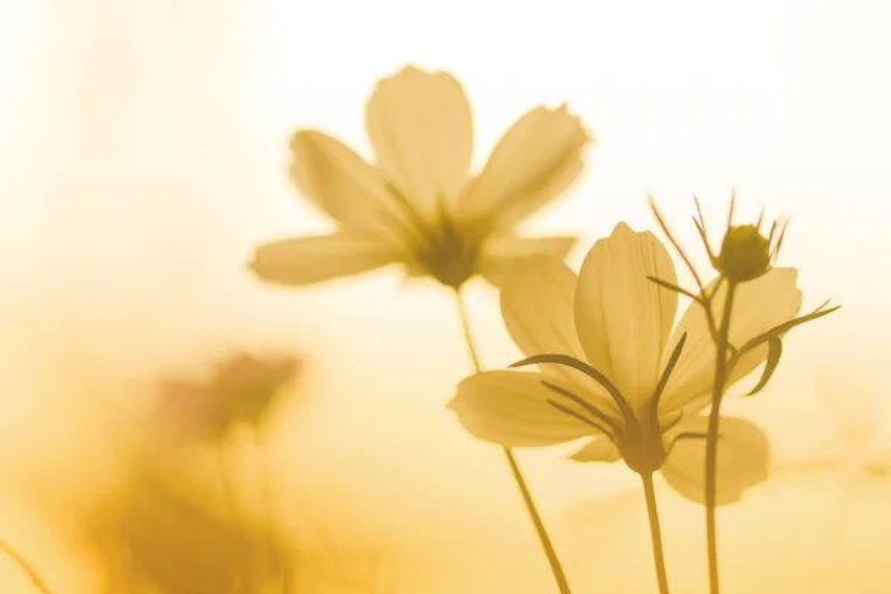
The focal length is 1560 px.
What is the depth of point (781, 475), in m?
0.40
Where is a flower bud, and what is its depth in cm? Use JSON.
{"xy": [743, 254], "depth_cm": 29.9}
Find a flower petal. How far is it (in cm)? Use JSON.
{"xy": [625, 309], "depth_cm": 32.1}
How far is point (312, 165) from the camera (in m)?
0.34
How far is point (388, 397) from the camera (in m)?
0.41
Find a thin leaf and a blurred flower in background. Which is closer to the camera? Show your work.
Thin leaf: pixel (769, 364), depth ≈ 30.5 cm
Blurred flower in background: pixel (425, 189), depth ≈ 34.1 cm
Comparison: 30.5 < 34.1
Answer: thin leaf
